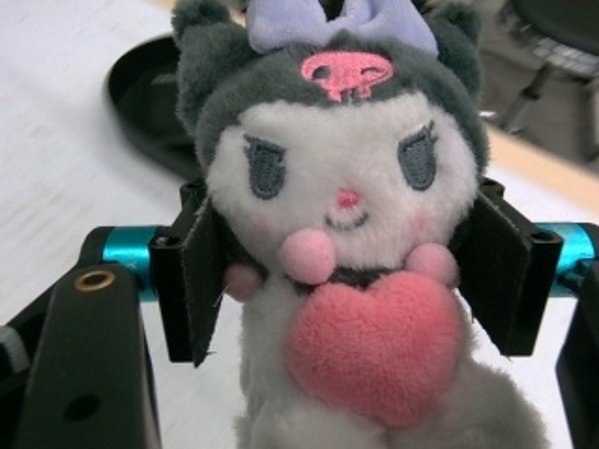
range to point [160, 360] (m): 0.224
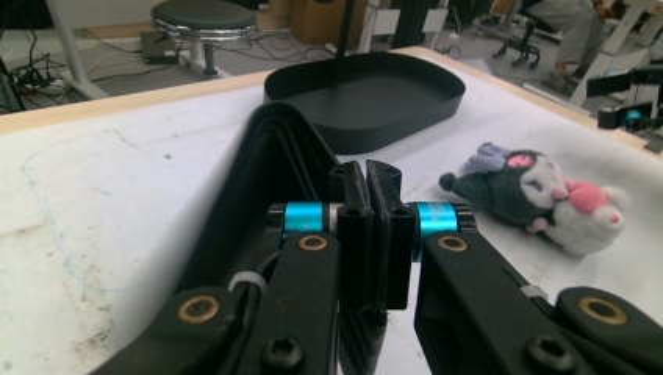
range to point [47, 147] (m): 0.275
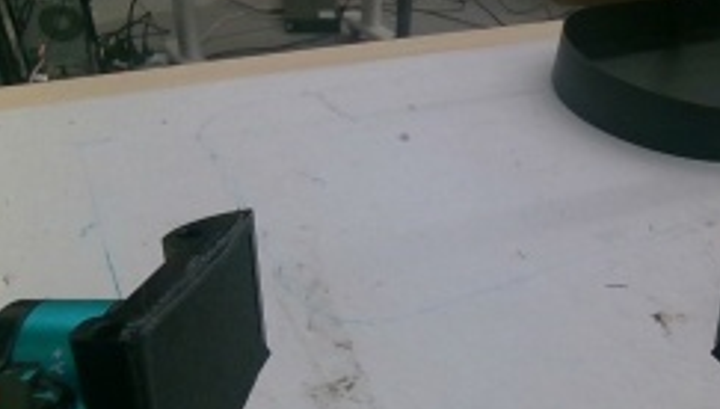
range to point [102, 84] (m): 0.365
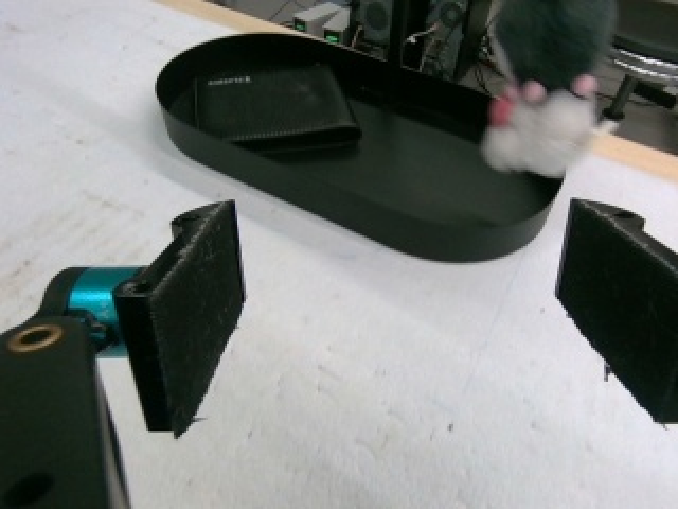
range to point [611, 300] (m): 0.090
